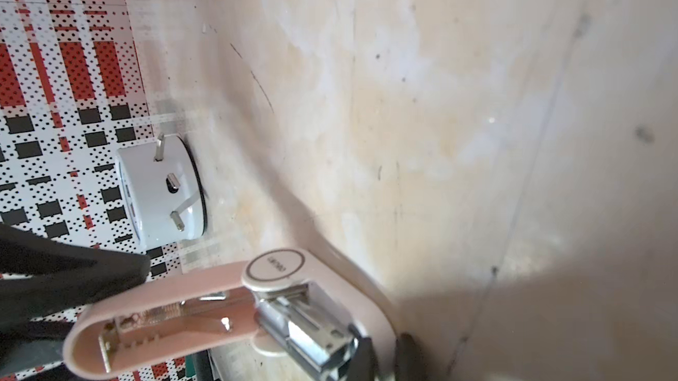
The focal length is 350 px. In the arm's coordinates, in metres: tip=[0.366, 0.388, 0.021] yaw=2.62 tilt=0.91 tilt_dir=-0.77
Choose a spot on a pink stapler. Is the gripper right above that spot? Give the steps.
Pink stapler: pixel (279, 301)
Going straight down, the gripper lands at: (396, 347)
Offset right in the image ≈ -0.038 m
Offset up in the image ≈ 0.001 m
Image right, in the arm's axes = (cos(yaw), sin(yaw)) = (cos(2.62), sin(2.62)) = (-0.867, 0.498)
Image up, in the arm's axes = (-sin(yaw), cos(yaw)) = (-0.498, -0.867)
Move = offset right × image right + offset up × image up = -0.038 × (-0.867, 0.498) + 0.001 × (-0.498, -0.867) = (0.032, -0.020) m
Goal = tip + move = (0.366, 0.388) + (0.032, -0.020) = (0.398, 0.368) m
Distance to move = √(0.032² + (-0.020)²) = 0.038 m
Lined up (within 0.02 m)? 0.038 ≥ 0.02, so no
